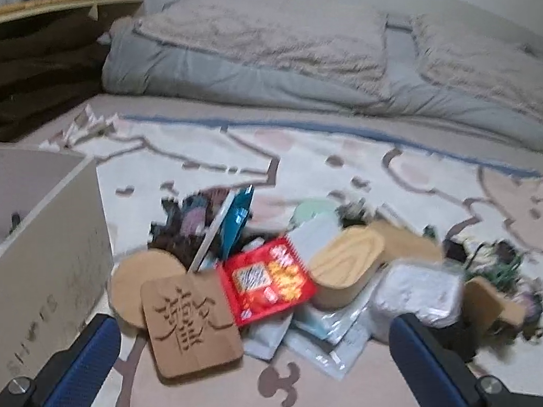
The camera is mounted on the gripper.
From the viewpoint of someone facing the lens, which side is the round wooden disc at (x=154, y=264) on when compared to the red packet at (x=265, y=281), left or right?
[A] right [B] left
A
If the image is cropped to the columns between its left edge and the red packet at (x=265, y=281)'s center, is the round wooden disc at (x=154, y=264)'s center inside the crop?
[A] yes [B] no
A
